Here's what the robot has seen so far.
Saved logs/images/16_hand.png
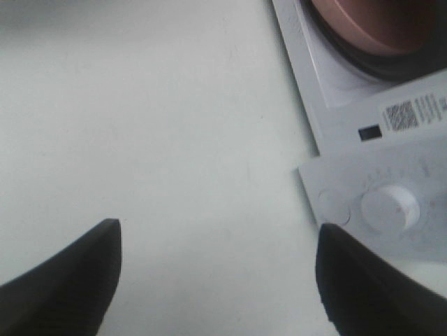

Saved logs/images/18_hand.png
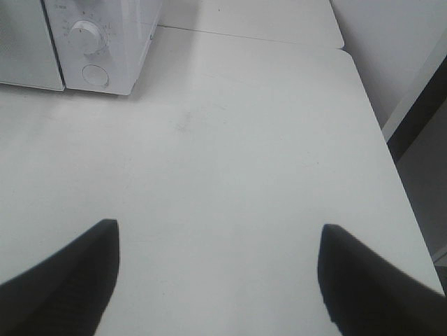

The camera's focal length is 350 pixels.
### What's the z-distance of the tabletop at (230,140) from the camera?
0.489 m

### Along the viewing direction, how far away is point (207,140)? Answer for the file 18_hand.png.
0.484 m

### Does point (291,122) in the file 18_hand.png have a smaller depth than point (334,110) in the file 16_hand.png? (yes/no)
no

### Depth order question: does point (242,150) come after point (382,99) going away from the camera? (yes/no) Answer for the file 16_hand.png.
yes

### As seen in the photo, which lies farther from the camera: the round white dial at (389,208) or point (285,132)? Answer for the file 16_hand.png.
point (285,132)

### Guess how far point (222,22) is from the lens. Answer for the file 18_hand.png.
0.710 m

